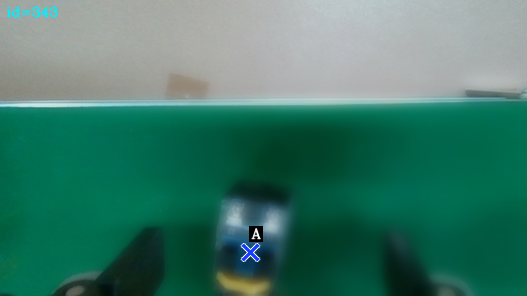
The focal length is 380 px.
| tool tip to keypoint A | 17 millimeters |
